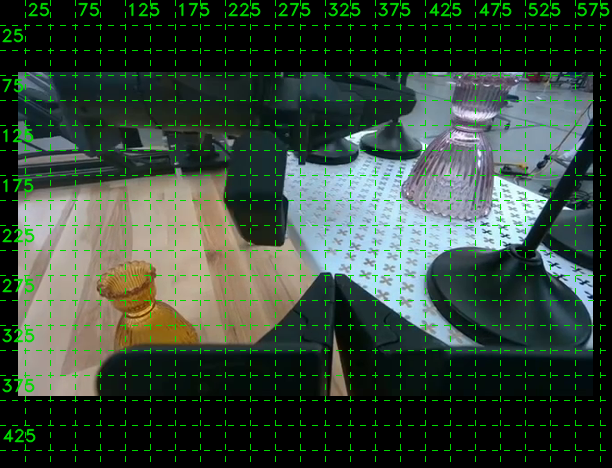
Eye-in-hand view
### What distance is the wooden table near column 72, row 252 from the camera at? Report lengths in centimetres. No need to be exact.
Depth: 37 cm.

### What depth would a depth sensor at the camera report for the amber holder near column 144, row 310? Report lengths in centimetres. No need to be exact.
The depth is 23 cm.

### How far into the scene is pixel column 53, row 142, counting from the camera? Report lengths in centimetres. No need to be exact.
64 cm from the camera.

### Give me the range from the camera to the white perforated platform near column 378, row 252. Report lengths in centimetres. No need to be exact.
Roughly 17 cm from the viewpoint.

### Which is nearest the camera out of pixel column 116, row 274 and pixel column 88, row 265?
Pixel column 116, row 274 is nearer.

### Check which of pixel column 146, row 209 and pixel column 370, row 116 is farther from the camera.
Pixel column 146, row 209 sits farther back.

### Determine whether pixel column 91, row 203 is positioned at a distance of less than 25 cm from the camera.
No

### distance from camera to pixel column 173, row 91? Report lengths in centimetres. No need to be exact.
Approximately 13 cm.

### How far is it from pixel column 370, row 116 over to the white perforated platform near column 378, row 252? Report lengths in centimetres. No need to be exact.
Around 7 cm.

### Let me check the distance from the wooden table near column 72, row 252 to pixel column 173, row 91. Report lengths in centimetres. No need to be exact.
roughly 35 cm

